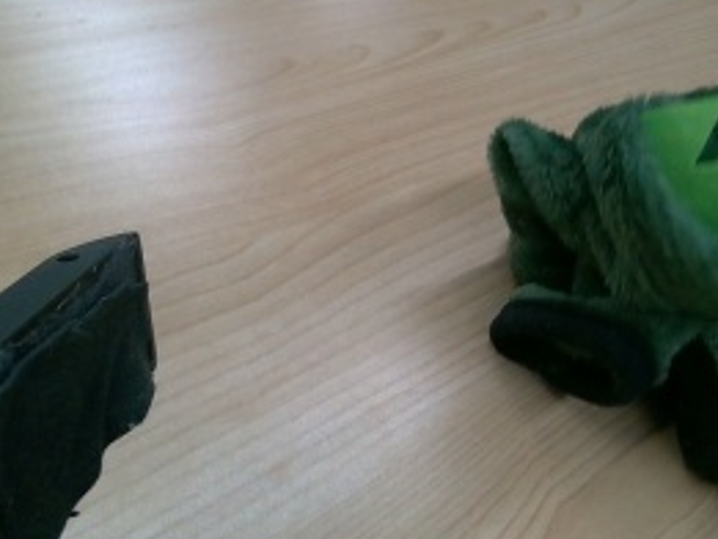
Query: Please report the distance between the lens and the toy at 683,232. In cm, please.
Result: 14 cm
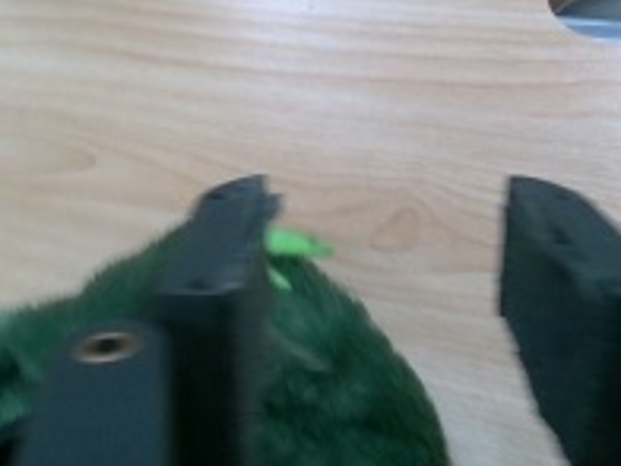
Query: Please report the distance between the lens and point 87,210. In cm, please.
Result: 21 cm
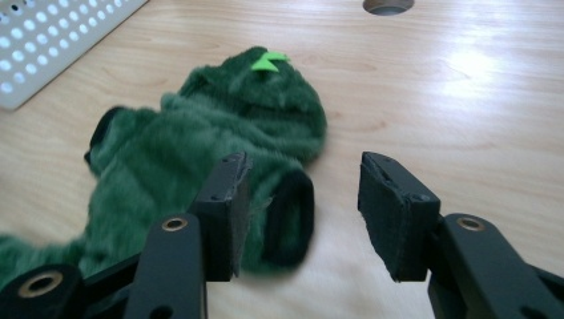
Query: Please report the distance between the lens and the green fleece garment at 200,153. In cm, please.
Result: 19 cm
